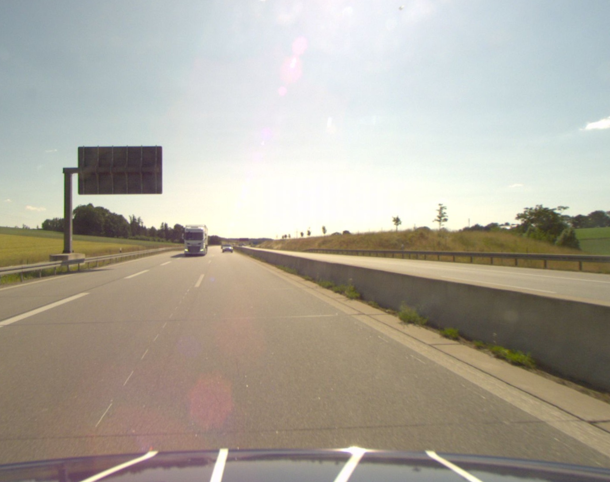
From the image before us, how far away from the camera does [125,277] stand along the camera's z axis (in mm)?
19292

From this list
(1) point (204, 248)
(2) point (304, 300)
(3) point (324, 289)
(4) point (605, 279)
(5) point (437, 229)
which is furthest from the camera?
(5) point (437, 229)

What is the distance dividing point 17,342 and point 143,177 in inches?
1081

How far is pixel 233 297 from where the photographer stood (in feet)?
39.0

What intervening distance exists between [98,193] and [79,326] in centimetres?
2673

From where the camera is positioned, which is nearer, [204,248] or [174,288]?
[174,288]

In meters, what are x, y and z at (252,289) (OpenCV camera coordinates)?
(-1.97, 1.68, 14.00)

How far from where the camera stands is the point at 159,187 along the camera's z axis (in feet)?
104

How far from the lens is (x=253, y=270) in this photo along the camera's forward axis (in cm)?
2261

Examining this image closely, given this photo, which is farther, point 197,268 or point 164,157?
point 164,157

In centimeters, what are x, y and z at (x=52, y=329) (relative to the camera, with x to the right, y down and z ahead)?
(-524, 183, 742)

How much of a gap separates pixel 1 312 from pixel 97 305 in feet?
7.93

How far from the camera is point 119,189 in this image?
31.1 meters

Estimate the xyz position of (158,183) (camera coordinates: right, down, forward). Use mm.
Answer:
(-12344, -4831, 31696)

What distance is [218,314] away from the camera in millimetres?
9054

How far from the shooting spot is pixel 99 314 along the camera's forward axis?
899cm

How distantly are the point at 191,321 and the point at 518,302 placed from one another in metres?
8.85

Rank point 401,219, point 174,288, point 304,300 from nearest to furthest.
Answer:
1. point 304,300
2. point 174,288
3. point 401,219

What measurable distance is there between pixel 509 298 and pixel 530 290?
89.0 inches

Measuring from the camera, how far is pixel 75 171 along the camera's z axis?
2962 cm

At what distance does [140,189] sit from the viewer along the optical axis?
31.4 metres

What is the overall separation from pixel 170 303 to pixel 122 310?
153 centimetres

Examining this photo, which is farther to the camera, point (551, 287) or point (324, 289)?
point (551, 287)
